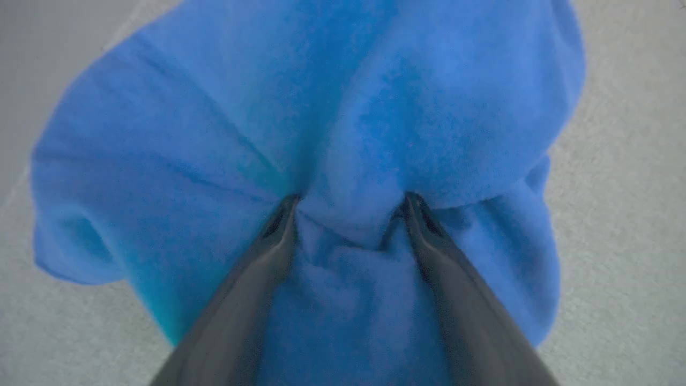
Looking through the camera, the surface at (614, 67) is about 0.128 metres away.
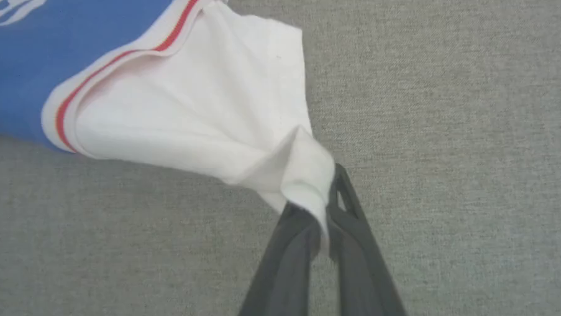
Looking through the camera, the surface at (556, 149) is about 0.133 metres away.
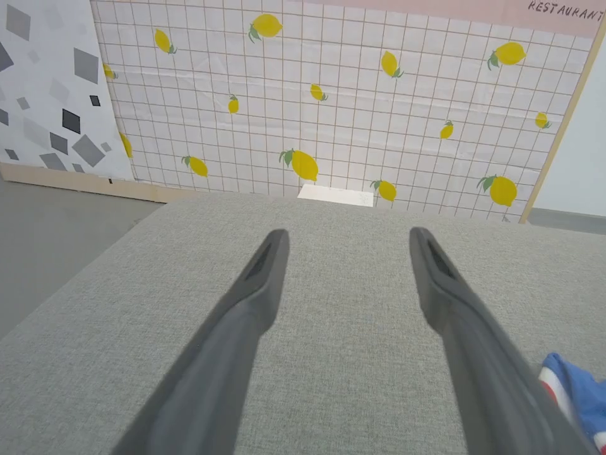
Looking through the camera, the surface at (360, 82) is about 0.722 metres away.
